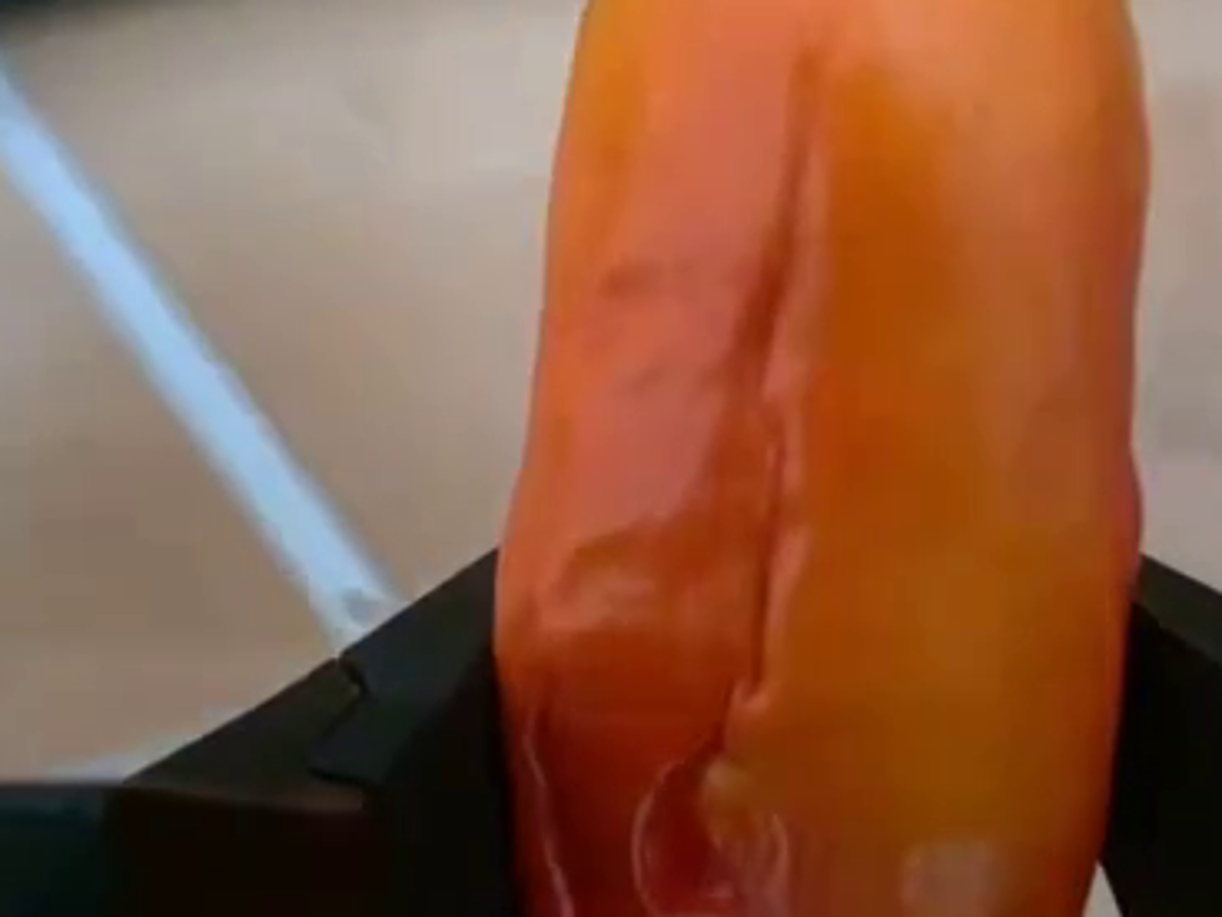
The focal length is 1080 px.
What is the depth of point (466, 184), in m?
0.246
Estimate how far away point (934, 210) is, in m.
0.071
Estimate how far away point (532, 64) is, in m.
0.245
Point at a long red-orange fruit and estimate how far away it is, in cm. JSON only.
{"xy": [828, 377], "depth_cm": 7.1}
